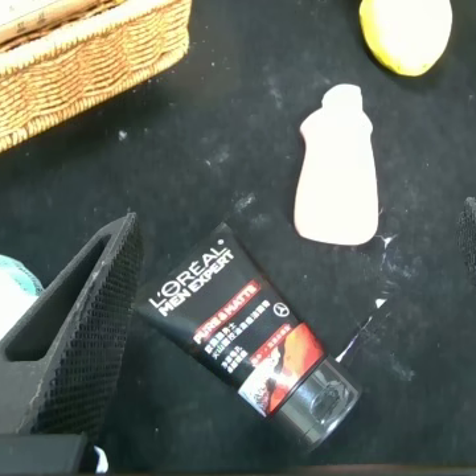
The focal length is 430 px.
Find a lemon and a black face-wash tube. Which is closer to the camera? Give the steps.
Lemon: at (403, 24), depth ~ 31.5 cm
Black face-wash tube: at (213, 306), depth ~ 23.5 cm
Compare the depths: 23.5 < 31.5
Closer to the camera: black face-wash tube
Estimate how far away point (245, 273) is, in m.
0.25
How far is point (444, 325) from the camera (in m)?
0.29
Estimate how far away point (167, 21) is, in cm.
26.0
